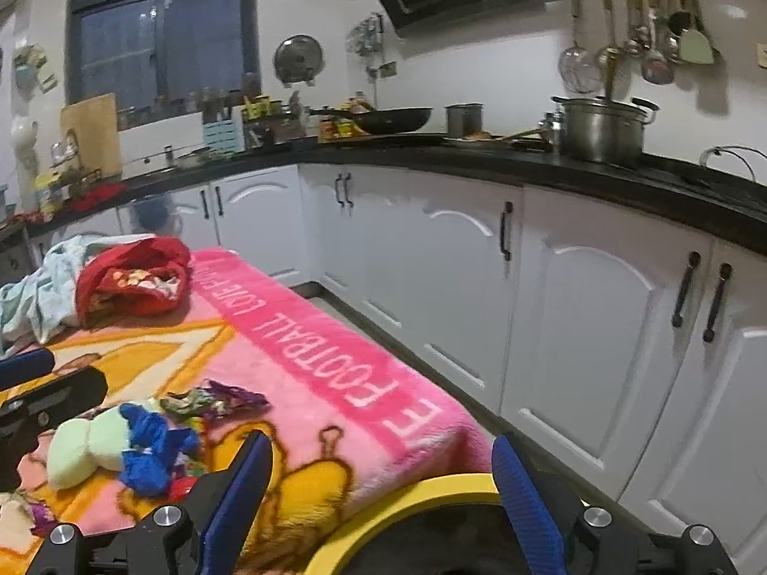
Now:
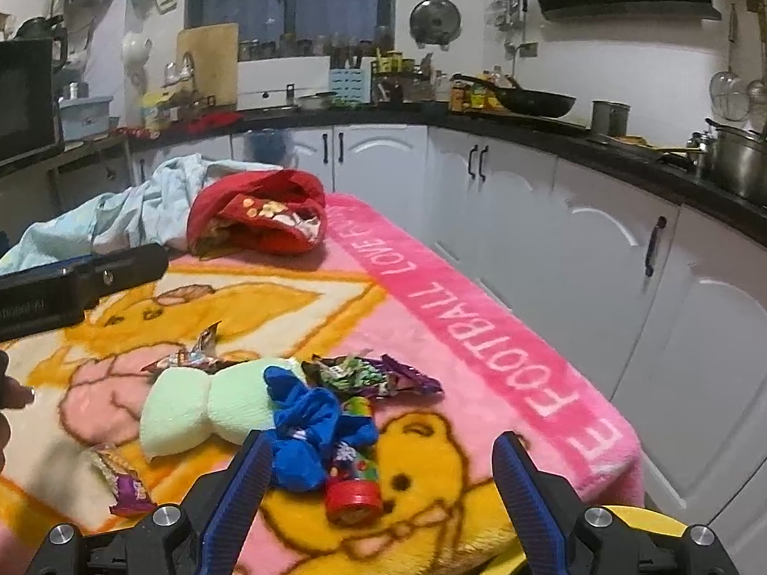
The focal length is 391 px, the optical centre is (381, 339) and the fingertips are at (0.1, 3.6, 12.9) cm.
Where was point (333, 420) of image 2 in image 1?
[163, 434]
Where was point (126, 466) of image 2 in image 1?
[37, 497]
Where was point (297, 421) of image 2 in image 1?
[143, 440]
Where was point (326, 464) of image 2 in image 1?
[168, 470]
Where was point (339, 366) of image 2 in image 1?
[187, 398]
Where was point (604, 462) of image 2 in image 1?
[420, 436]
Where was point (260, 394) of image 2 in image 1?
[122, 427]
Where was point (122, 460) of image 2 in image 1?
[35, 495]
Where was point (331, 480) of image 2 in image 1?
[172, 481]
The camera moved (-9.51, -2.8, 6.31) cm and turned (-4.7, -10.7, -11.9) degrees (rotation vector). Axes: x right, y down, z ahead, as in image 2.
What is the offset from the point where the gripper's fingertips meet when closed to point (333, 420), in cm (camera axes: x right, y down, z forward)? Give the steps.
Same point in image 1: (163, 434)
Lens distortion: too large to triangulate
Estimated depth ≈ 22.6 cm
Right of the camera ≈ -2.9 cm
Down from the camera ≈ 4.8 cm
Offset = (right, down, depth) - fingertips = (-2.9, 4.8, 22.6) - (0.1, 3.6, 12.9) = (-3.0, 1.2, 9.7) cm
Is that point where the fingertips would close? no
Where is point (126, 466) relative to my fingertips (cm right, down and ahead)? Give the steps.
Same point in image 1: (37, 497)
Lens distortion: too large to triangulate
Estimated depth ≈ 21.2 cm
Right of the camera ≈ -17.2 cm
Down from the camera ≈ 8.5 cm
Offset = (right, down, depth) - fingertips = (-17.2, 8.5, 21.2) - (0.1, 3.6, 12.9) = (-17.3, 4.9, 8.3) cm
Is that point where the fingertips would close? no
